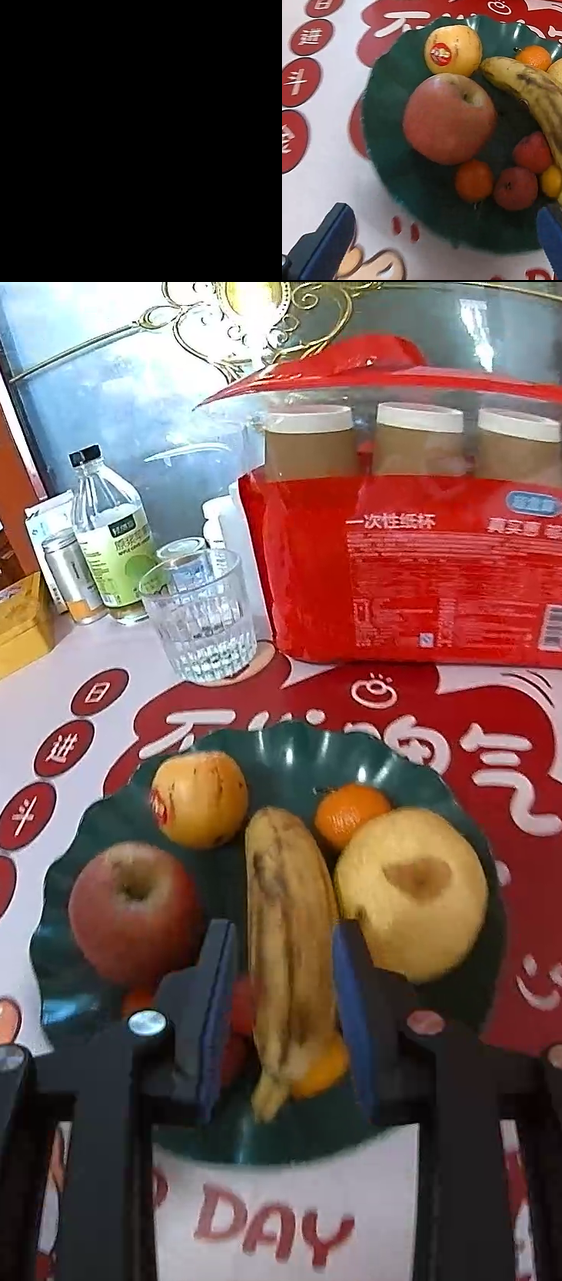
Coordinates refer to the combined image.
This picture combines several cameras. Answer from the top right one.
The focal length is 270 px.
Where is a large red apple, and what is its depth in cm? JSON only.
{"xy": [449, 120], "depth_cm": 17.6}
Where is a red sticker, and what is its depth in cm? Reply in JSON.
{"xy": [441, 54], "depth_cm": 22.0}
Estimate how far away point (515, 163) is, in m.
0.224
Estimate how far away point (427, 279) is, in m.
0.180
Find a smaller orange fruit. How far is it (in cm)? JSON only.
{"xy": [553, 180], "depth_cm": 19.7}
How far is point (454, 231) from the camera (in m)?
0.178
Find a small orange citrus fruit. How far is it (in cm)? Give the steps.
Pixel: (474, 181)
Edges: (464, 162), (483, 199)
Size in pixels = √((483 − 464)² + (199 − 162)²) = 42 px
True size ≈ 3.1 cm
Distance = focal length × true size ÷ size in pixels = 270 × 3.1 ÷ 42 = 19.9 cm
